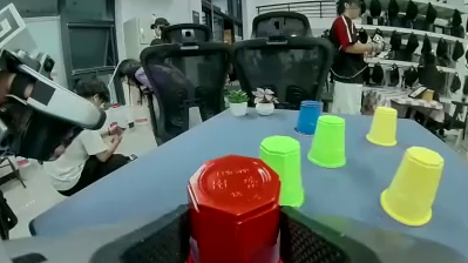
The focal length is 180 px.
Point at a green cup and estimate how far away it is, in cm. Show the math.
Location: (327, 148)
Endpoints: (313, 141), (344, 141)
Span in pixels = 344 − 313 = 31 px
True span ≈ 5.4 cm
Distance = focal length × true span / span in pixels = 180 × 5.4 / 31 = 31.4 cm
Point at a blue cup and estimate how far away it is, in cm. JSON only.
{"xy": [309, 107], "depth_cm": 42.3}
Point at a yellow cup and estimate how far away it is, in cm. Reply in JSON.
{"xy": [381, 134], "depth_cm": 33.9}
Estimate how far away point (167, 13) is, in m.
3.373
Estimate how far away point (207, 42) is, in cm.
89.6
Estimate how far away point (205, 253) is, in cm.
7.9
